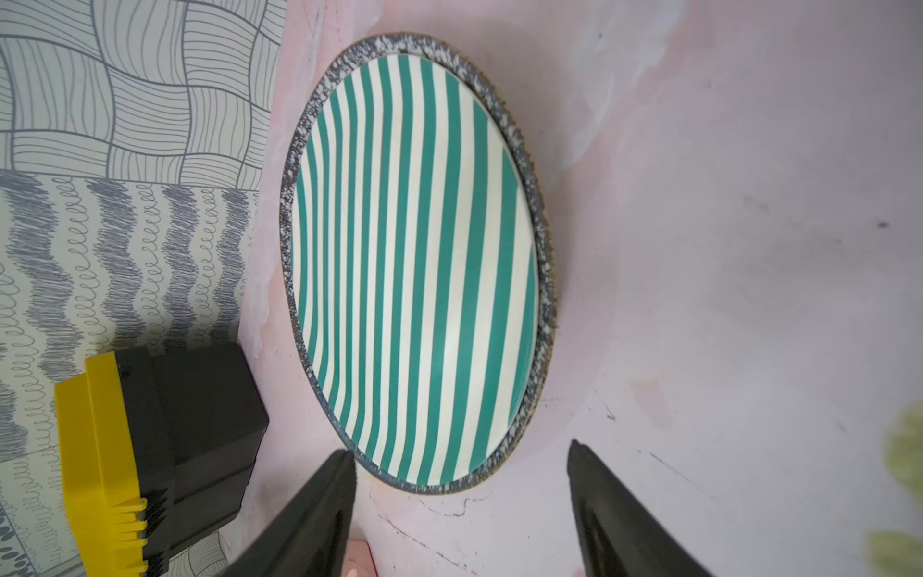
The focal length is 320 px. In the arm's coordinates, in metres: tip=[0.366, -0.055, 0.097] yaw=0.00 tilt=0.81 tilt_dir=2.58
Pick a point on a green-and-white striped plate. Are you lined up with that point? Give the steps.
Green-and-white striped plate: at (411, 281)
Spot straight below the gripper: (571, 386)
Offset right in the picture ≈ -0.095 m
Offset up in the picture ≈ 0.044 m
Picture right, in the arm's axes = (cos(yaw), sin(yaw)) = (cos(0.00), sin(0.00)) = (1.000, 0.000)
Picture up, in the arm's axes = (-sin(yaw), cos(yaw)) = (0.000, 1.000)
Move = offset right · picture right + offset up · picture up = -0.095 · (1.000, 0.000) + 0.044 · (0.000, 1.000) = (-0.095, 0.044) m
New position = tip + move = (0.366, -0.055) + (-0.095, 0.044) = (0.271, -0.011) m
Length of the move = √((-0.095)² + 0.044²) = 0.105 m
Lined up (within 0.02 m)? 0.105 ≥ 0.02, so no
